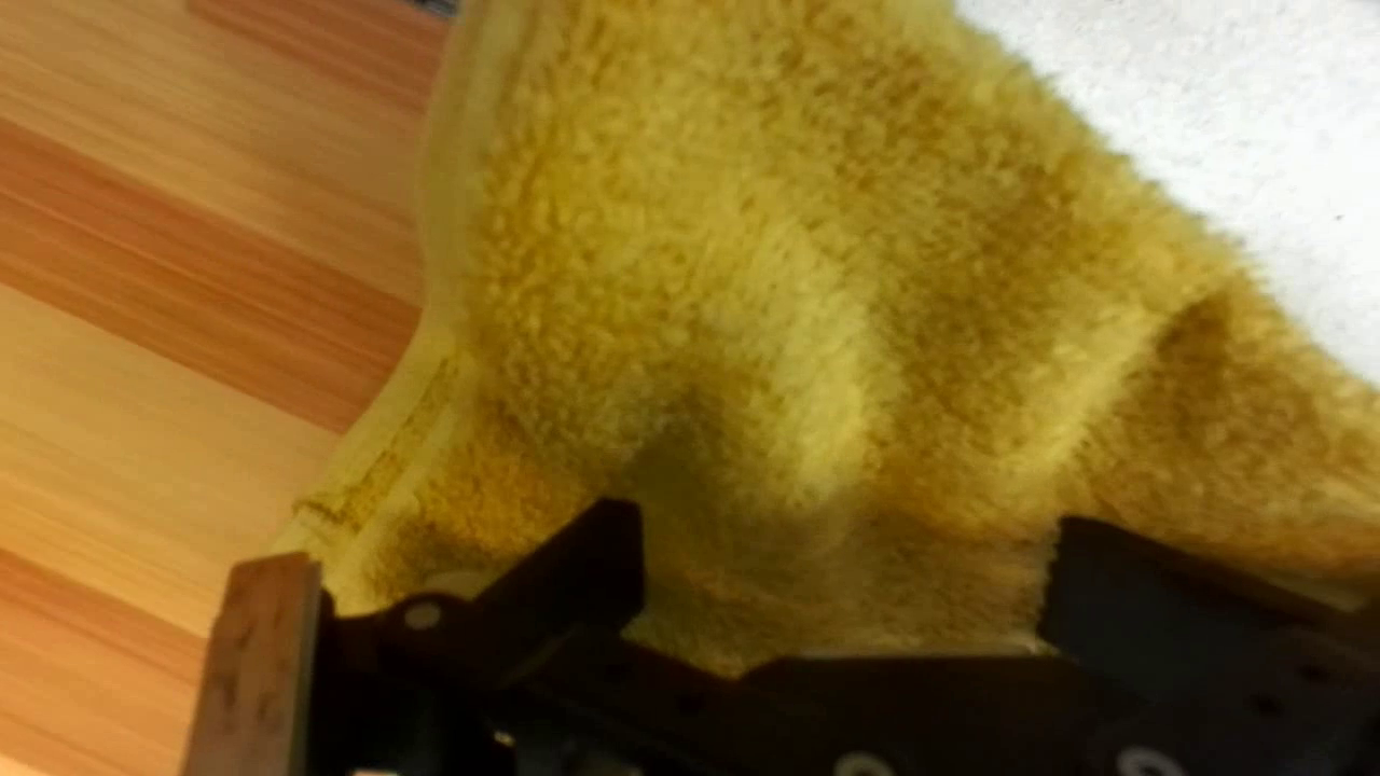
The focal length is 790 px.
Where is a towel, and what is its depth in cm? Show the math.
Location: (775, 269)
Edges: (413, 337), (1308, 337)
Size in the image = 1308 - 413 = 895 px
True size ≈ 13.7 cm
Depth = focal length * true size / size in the image = 790 * 13.7 / 895 = 12.1 cm
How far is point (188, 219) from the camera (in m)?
0.136
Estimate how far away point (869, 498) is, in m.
0.133
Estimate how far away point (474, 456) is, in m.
0.137
